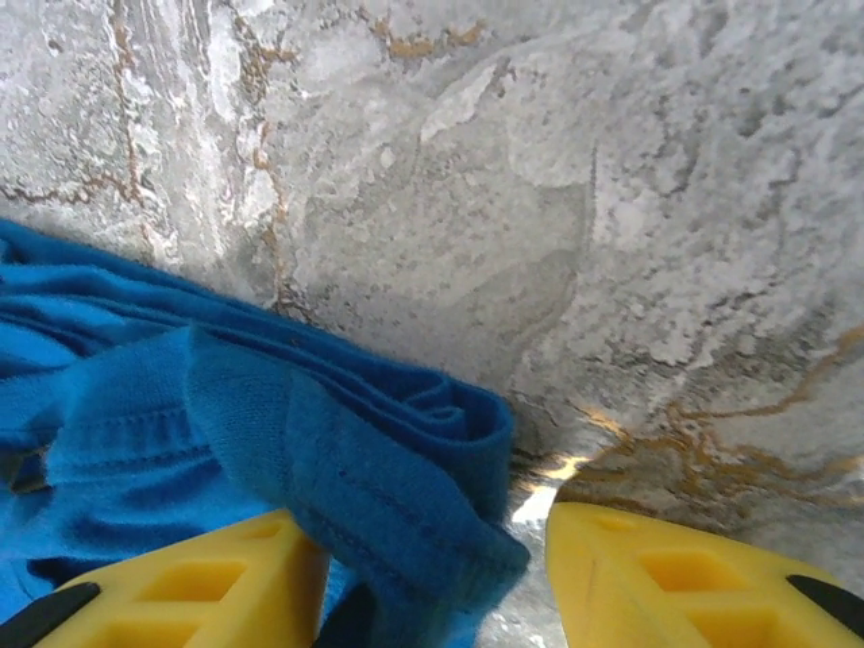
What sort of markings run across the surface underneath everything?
Brownish-gold veins and mottled pale patches.
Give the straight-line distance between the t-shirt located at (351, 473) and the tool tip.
1.0 inches.
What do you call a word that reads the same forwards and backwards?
A palindrome.
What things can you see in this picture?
A bunched-up piece of blue fabric and two yellow gripper fingers over a grey, stone-look surface.
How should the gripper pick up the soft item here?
Pinch a raised fold, then lift gently.
